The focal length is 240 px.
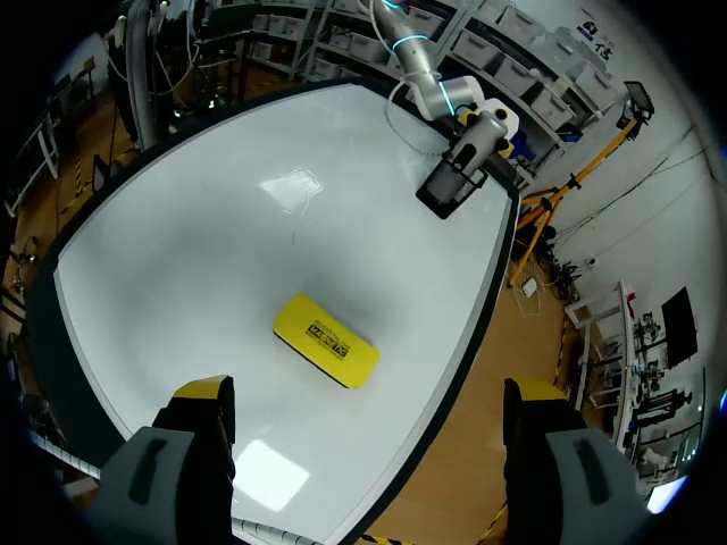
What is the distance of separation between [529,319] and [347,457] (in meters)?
1.87

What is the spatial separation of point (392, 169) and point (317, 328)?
328 millimetres

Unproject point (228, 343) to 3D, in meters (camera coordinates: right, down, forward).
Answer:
(-0.149, 0.069, 0.216)

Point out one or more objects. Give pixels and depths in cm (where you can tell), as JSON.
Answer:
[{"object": "black mesh holder", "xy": [450, 186]}, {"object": "yellow eraser", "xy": [326, 341], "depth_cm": 22.8}]

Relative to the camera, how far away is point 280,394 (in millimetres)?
214

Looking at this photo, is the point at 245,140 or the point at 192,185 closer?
the point at 192,185

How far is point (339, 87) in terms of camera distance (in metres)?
0.52

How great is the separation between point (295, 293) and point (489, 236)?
38.3 cm

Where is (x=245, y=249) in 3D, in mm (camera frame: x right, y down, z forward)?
(-150, -35, 263)

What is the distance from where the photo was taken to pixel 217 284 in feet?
0.77

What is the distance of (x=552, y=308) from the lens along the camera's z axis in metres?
1.75

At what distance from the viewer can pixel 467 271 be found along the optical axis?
0.37 metres

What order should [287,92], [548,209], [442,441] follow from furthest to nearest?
1. [548,209]
2. [442,441]
3. [287,92]

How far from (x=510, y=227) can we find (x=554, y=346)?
1824mm

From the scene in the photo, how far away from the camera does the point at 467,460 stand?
3.199 ft

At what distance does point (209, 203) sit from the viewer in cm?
26.7

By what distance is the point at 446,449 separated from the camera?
981 mm
